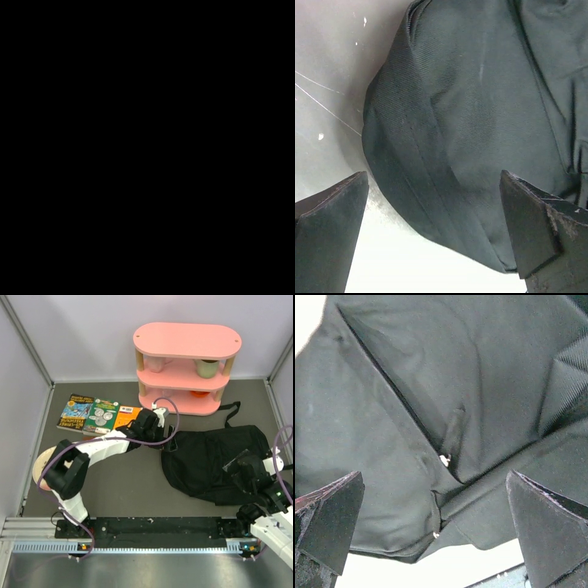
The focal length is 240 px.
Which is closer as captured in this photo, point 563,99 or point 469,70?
point 469,70

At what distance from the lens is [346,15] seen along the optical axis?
0.180m

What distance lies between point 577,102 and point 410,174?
205 mm

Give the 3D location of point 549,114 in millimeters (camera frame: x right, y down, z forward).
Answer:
(118, -35, 265)

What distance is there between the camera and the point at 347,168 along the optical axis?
19.5 cm

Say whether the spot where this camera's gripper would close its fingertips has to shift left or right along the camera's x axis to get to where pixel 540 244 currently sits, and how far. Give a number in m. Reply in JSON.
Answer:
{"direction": "right", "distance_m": 0.044}

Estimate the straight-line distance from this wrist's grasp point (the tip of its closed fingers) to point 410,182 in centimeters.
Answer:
2.6

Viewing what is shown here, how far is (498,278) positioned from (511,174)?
0.724ft

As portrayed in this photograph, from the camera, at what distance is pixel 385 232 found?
0.717 ft

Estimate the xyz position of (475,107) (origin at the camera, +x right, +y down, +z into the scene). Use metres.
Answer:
(0.028, -0.033, 0.204)

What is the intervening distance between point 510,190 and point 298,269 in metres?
0.101

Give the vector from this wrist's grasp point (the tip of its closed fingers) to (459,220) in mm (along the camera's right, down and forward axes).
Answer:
(18, 33, 18)

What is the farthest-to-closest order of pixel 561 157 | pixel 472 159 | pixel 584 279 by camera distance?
pixel 561 157, pixel 472 159, pixel 584 279

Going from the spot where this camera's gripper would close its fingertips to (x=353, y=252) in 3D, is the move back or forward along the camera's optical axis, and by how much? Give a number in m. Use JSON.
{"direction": "back", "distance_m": 0.027}

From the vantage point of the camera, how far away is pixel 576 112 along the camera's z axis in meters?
0.264

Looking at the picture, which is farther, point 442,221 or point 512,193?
point 442,221

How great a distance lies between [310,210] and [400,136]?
0.264 ft

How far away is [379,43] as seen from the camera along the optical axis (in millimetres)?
194

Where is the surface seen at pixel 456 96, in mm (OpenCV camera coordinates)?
(12, -40, 188)

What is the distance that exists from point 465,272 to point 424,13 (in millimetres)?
261

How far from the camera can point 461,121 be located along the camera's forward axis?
19.8cm

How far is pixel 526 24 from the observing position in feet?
0.760

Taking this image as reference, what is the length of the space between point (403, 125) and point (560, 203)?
99 mm

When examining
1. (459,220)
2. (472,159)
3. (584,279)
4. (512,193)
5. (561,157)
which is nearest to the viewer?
(584,279)

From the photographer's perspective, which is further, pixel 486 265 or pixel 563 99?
pixel 563 99

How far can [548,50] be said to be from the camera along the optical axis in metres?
0.241

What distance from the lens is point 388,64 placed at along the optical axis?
155 mm
